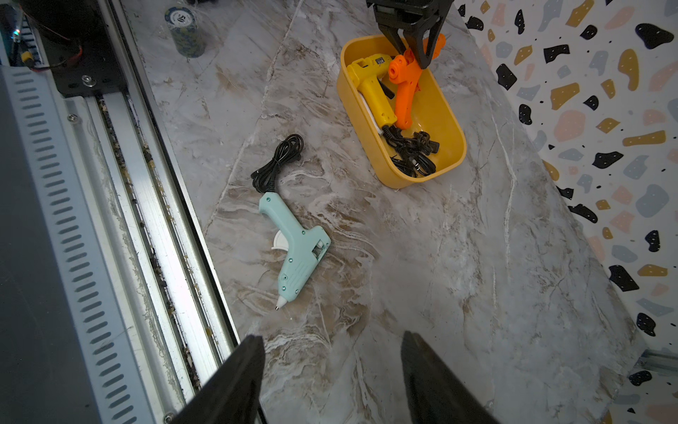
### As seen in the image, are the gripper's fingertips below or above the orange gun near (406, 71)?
below

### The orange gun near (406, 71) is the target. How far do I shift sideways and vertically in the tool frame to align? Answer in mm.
right 100 millimetres, up 102 millimetres

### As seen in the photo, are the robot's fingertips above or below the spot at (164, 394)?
above

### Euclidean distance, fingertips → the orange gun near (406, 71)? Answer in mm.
around 356 millimetres

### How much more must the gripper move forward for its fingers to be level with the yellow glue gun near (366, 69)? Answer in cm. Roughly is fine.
around 36 centimetres

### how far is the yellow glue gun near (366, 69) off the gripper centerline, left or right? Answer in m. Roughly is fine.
right 0.05 metres

